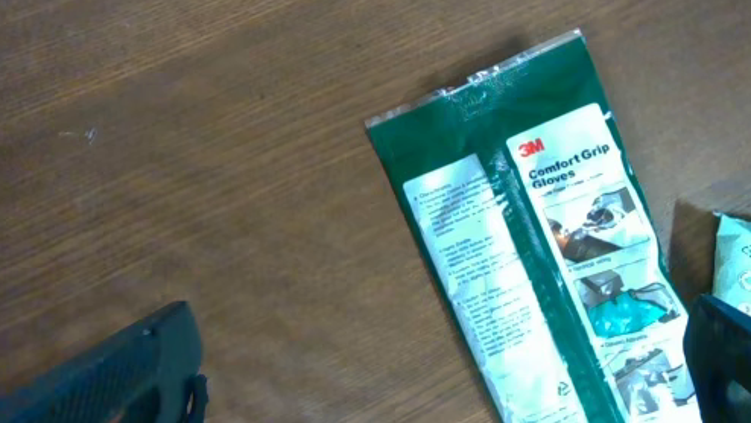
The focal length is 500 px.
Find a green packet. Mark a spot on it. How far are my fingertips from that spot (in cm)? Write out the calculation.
Where the fingertips would meet: pixel (440, 327), depth ~ 9.5 cm
Green packet: pixel (502, 157), depth ~ 30.3 cm
Ahead = object depth - fingertip depth = 30.3 - 9.5 = 20.8 cm
Right of the fingertips ~ 3.6 cm
Down from the fingertips ~ -3.1 cm
Distance = sqrt(ahead**2 + right**2 + down**2) = sqrt(20.8**2 + 3.6**2 + (-3.1)**2) = 21.3 cm
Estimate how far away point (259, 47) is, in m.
0.310
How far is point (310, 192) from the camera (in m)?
0.310
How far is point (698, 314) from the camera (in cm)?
9.1
